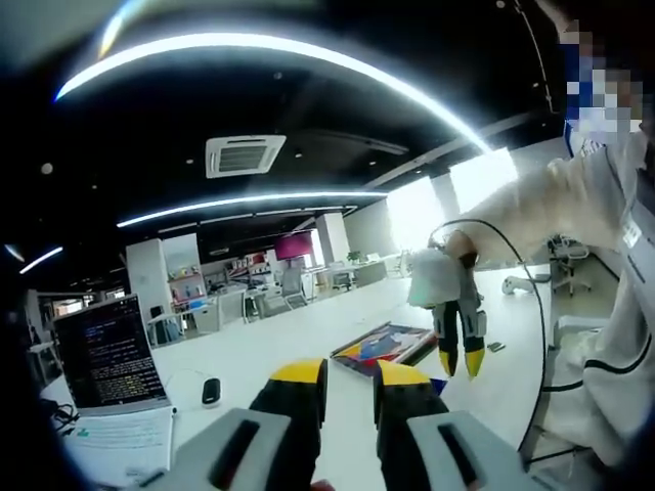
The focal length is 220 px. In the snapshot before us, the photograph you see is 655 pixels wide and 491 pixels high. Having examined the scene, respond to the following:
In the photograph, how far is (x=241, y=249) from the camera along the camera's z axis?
5.288 meters

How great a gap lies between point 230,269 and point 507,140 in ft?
22.707

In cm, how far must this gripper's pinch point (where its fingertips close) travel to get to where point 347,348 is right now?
39.3

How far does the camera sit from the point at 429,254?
0.903ft

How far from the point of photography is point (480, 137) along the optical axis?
8.726 feet

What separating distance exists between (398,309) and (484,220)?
1.840 feet

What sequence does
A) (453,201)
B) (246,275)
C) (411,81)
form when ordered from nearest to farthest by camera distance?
(411,81) → (453,201) → (246,275)

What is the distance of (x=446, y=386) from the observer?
0.269m

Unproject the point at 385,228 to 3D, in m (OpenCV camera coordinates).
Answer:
(1.036, -0.755, 5.144)

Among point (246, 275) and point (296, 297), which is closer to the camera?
point (296, 297)

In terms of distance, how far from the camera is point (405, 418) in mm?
65

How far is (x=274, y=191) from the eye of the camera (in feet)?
12.464

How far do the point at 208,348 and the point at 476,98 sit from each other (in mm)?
3740

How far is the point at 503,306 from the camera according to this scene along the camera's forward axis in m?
0.477

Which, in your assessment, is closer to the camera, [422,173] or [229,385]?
[229,385]

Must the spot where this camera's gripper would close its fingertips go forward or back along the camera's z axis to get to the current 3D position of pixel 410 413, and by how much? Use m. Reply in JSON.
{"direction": "back", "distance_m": 0.057}

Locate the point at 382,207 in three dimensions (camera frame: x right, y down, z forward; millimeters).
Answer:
(978, -1301, 5175)

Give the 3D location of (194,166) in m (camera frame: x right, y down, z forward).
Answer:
(-1.992, -1.261, 2.199)

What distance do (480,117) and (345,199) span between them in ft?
11.822

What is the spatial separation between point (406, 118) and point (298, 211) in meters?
3.387

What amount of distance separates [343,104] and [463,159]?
2.870m

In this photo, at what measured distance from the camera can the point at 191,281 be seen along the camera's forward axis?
3.196m

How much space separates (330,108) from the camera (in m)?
2.076

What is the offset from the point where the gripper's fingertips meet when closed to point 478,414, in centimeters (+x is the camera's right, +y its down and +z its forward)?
(17.6, 14.8, 5.5)

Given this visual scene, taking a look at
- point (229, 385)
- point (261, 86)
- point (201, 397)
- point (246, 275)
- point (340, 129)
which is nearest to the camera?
point (201, 397)

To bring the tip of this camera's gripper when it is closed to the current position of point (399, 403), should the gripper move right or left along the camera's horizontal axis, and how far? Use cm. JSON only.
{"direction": "right", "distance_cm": 2.7}

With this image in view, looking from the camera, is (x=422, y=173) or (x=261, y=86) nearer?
(x=261, y=86)
